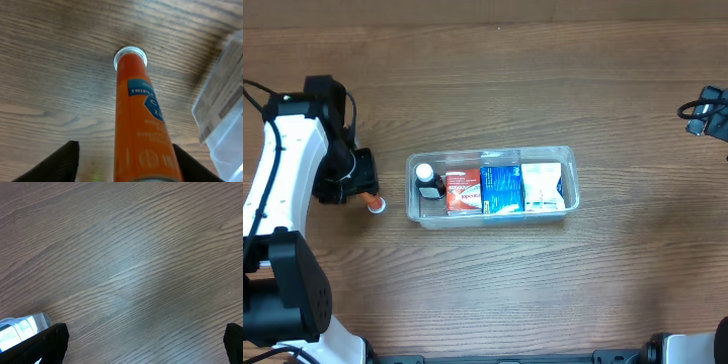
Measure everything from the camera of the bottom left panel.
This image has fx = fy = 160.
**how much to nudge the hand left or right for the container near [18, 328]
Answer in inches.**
9.5 in left

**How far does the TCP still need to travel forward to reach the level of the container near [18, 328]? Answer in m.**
0.165 m

